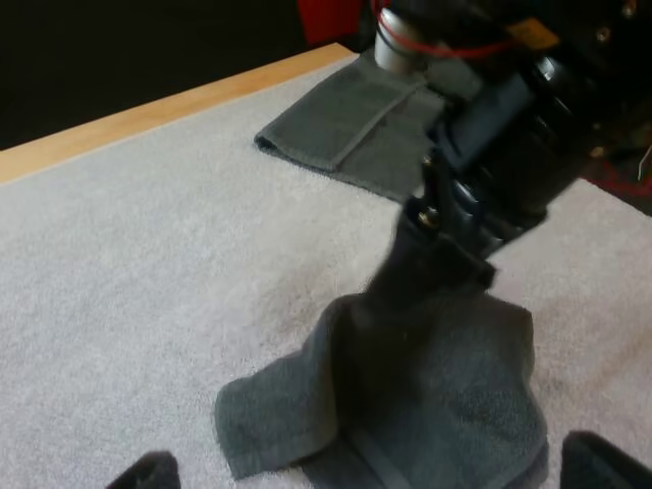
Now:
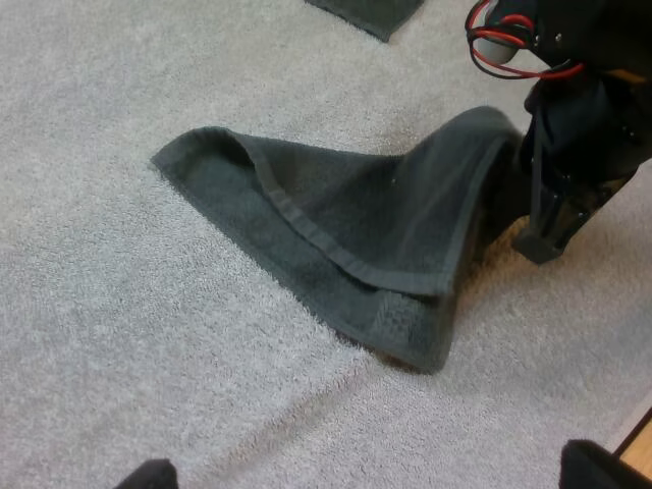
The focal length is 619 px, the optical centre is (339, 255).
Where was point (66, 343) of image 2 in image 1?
out of view
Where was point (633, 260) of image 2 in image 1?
out of view
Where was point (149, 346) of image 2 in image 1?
out of view
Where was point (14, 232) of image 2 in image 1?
[80, 428]
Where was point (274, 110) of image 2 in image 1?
[311, 281]
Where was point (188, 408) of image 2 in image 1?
out of view
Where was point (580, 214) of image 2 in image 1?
moved
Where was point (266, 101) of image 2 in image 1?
[303, 273]
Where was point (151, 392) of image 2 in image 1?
out of view
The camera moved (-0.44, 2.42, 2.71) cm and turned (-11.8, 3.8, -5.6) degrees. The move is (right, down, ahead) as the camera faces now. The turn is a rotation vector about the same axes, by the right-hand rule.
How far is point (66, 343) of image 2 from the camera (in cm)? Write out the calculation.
Match in image 1: out of view, so can't triangulate
Depth by eye ≈ 36.1 cm
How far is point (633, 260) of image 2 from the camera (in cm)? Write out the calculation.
Match in image 1: out of view, so can't triangulate
Depth by eye ≈ 47.8 cm
